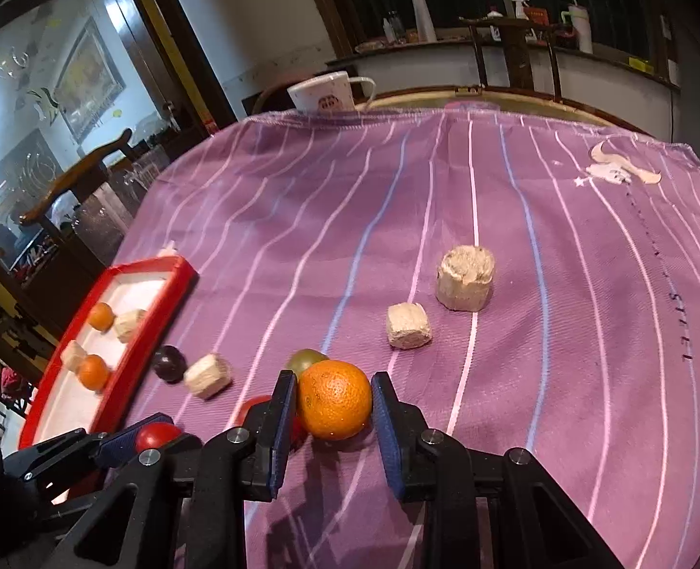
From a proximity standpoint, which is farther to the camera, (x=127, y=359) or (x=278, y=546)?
(x=127, y=359)

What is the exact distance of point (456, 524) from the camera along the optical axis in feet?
0.143

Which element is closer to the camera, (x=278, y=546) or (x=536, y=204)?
(x=278, y=546)

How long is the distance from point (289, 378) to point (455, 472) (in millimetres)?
71

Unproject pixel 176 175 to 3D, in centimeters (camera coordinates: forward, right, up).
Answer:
(41.8, -28.9, 19.0)

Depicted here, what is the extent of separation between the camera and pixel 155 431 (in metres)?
0.120

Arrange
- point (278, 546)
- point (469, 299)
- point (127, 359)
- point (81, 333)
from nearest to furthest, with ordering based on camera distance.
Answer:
point (278, 546)
point (469, 299)
point (127, 359)
point (81, 333)

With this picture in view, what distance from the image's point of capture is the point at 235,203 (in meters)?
0.338

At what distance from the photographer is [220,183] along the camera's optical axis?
38.5 centimetres

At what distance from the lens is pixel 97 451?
0.100m

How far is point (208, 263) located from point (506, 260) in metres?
0.270

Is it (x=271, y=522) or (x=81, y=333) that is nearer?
(x=271, y=522)

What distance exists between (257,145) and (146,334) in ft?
1.169

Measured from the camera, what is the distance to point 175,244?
34.3 centimetres

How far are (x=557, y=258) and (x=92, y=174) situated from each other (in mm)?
991

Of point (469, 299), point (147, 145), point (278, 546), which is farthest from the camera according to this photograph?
point (147, 145)

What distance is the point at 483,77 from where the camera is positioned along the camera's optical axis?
38.14 inches

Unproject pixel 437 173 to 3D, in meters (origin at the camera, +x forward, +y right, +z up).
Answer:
(0.261, 0.084, 0.106)

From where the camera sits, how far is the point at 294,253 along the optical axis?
0.795 feet

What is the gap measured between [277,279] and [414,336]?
0.123m

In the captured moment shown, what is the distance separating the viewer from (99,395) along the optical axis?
19.6 centimetres

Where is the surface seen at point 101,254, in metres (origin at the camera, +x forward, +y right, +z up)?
(0.592, -0.668, 0.093)

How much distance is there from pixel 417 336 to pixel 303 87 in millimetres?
419
